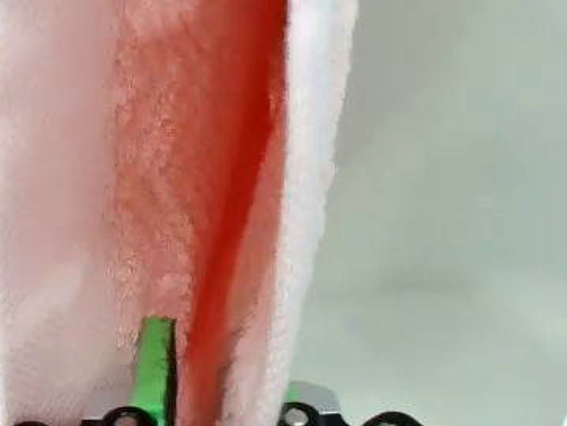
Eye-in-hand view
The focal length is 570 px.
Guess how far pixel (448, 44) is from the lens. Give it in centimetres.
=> 46.6 centimetres
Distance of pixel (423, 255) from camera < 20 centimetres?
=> no
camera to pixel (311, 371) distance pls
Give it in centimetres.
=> 56.9 centimetres
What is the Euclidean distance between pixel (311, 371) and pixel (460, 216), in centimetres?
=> 21.6 centimetres
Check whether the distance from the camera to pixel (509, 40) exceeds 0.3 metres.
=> yes
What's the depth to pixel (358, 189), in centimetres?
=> 51.3 centimetres
